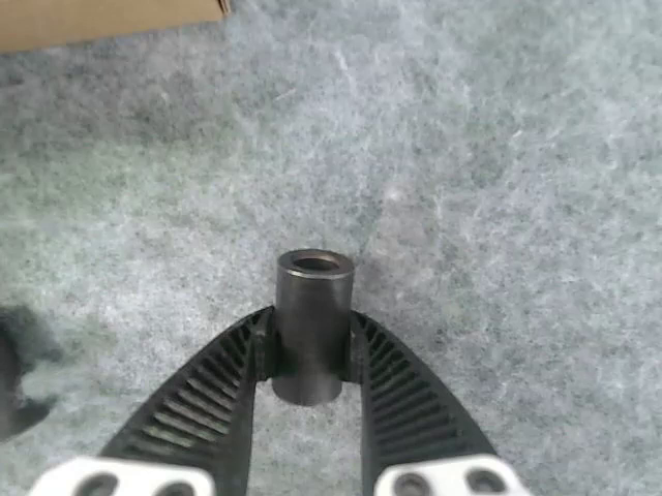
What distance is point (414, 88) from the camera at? I'd say 0.123 meters.
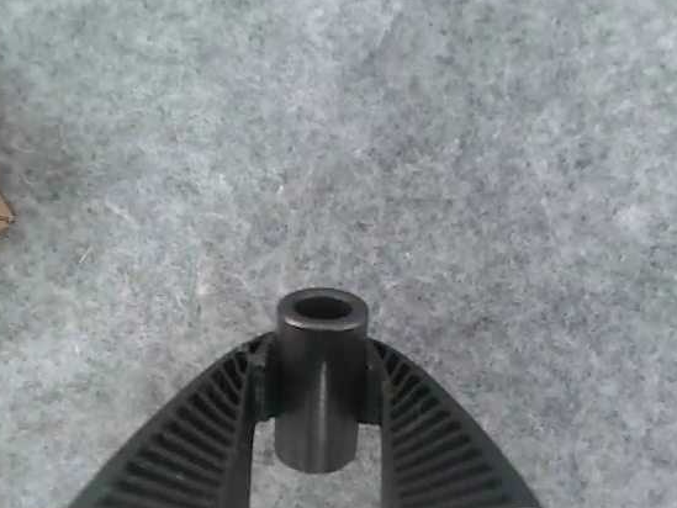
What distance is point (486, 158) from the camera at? I'd say 0.161 meters.
